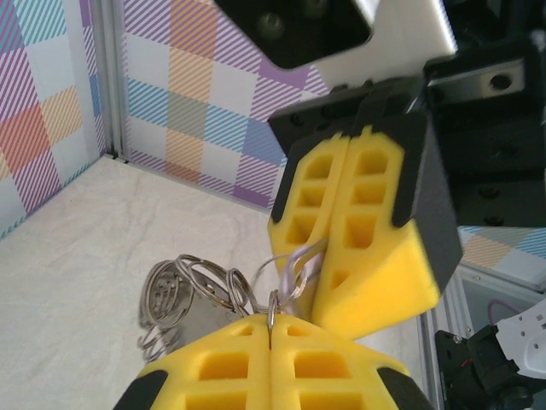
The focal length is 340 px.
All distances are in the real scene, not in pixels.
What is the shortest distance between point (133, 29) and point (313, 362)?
705mm

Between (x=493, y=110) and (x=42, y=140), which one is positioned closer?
(x=493, y=110)

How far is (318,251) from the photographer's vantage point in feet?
0.326

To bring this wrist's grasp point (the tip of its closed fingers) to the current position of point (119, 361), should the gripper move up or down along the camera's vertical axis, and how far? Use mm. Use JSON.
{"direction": "down", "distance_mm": 172}

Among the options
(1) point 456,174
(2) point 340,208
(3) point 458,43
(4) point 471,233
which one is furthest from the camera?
(4) point 471,233

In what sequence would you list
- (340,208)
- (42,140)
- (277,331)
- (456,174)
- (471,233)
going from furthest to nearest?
(471,233)
(42,140)
(456,174)
(340,208)
(277,331)

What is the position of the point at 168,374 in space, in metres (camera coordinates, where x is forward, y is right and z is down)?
(0.063, -0.019, 0.032)

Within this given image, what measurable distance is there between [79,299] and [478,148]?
53.7cm

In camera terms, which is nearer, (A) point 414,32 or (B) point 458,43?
(A) point 414,32

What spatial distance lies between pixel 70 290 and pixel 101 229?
5.00 inches

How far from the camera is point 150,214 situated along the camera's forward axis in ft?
2.105

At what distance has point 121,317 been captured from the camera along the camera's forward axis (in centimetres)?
48.6

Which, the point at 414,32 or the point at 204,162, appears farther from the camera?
the point at 204,162

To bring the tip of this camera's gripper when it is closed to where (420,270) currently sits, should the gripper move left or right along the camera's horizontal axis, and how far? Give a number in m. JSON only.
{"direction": "right", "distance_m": 0.042}

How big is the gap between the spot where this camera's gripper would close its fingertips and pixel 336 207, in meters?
0.042

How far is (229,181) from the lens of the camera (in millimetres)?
785

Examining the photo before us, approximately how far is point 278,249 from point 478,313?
707mm

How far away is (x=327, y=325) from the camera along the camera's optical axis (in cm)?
9.2

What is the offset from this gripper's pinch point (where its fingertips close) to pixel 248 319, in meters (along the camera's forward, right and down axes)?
(-0.006, -0.006, -0.006)

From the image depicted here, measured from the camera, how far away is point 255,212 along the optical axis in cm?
71.2

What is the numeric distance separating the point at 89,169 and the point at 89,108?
0.122 meters

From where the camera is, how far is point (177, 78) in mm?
658

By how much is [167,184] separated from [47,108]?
25.1 cm

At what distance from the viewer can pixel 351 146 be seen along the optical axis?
0.112 metres

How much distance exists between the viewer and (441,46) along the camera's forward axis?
0.388 feet

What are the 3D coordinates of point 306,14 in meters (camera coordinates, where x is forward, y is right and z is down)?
(0.104, 0.012, -0.060)

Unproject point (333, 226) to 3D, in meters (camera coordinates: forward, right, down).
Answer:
(0.102, 0.020, 0.006)
